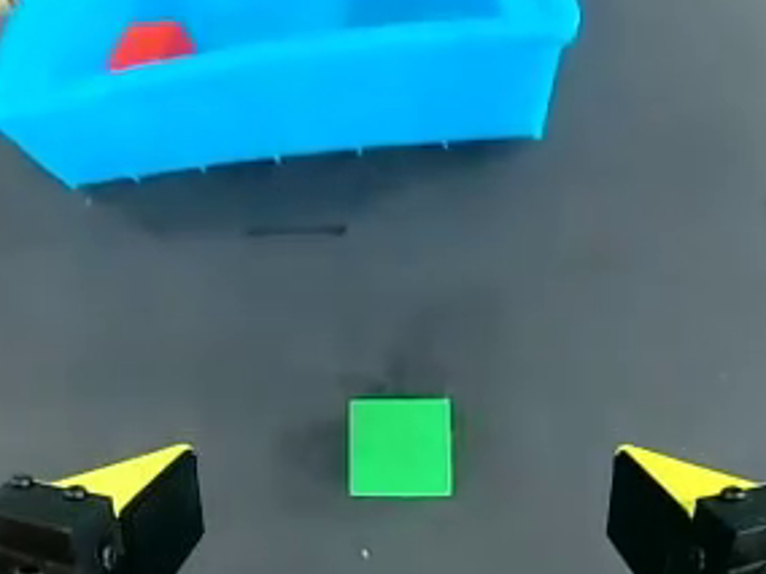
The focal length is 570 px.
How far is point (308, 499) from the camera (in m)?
0.18
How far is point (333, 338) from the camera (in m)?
0.20
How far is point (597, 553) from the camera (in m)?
0.17
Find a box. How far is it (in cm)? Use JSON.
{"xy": [287, 76], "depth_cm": 17.5}
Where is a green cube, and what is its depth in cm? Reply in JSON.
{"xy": [403, 445], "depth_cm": 15.7}
